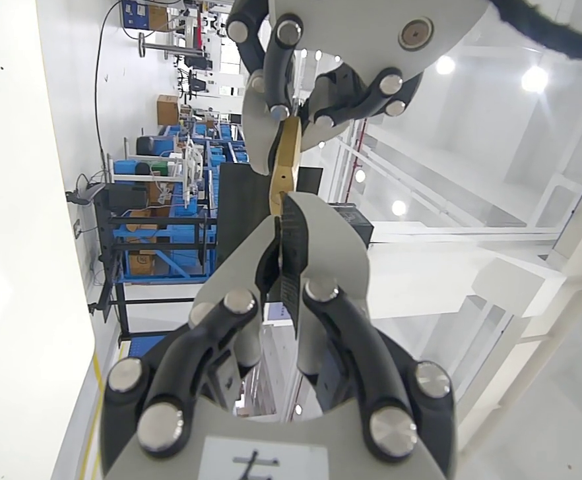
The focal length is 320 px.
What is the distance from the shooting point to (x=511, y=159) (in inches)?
130.85

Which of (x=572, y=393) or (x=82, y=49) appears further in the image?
(x=572, y=393)

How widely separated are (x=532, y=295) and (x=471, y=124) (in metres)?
2.253

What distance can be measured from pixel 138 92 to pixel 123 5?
117.1 centimetres

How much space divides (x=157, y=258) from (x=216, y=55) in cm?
439.5

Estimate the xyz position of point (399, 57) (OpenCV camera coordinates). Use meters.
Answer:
(0.044, -0.072, 0.120)

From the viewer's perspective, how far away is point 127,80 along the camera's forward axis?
10.902ft

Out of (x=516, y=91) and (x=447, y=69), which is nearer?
(x=516, y=91)

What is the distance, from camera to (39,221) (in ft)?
1.354

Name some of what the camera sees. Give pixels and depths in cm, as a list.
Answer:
- key (286, 167): 14.9 cm

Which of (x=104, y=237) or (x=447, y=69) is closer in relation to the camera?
(x=104, y=237)

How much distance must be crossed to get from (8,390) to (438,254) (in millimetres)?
3050

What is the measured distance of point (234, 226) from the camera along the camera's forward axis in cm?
246.1

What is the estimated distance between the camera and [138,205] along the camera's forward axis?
7.854 ft

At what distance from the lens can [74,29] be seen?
193.5 cm

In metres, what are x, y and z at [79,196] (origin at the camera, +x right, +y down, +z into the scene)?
(-1.602, -0.332, 2.273)

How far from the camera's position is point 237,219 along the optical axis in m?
2.435

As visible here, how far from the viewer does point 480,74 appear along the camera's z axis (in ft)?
11.752
